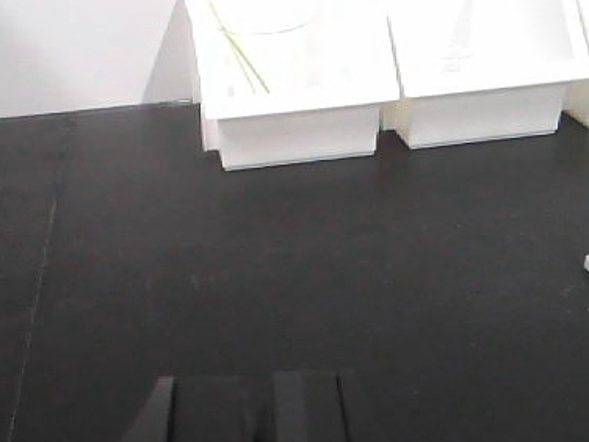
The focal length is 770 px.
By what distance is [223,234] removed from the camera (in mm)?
538

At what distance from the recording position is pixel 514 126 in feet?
2.181

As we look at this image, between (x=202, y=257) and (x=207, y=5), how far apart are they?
0.271 metres

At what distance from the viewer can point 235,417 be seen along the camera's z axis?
10.2 cm

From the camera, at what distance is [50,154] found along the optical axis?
0.688 m

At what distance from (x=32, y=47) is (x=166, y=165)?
23.0 centimetres

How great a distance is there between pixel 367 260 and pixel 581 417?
0.566 feet

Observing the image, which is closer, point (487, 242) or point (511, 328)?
point (511, 328)

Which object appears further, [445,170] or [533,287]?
[445,170]

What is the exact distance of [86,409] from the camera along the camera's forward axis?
376 mm

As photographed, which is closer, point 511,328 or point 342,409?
point 342,409

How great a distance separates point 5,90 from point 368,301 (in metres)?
0.504

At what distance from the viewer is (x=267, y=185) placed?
0.608 m

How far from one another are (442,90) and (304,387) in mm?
535

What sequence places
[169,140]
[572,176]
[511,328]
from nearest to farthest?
1. [511,328]
2. [572,176]
3. [169,140]

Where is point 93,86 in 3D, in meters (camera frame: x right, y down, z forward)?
(-0.210, -0.140, 0.795)

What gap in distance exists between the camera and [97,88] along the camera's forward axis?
79.7 cm

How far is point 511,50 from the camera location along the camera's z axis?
73.1 centimetres

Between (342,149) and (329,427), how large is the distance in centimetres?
55.3

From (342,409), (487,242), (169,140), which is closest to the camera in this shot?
(342,409)

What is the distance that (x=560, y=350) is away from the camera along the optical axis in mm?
409

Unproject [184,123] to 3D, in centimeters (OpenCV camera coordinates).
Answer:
(-10.8, -9.6, 74.6)

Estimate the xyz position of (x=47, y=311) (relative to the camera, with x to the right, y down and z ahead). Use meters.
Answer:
(-0.150, 0.055, 0.457)
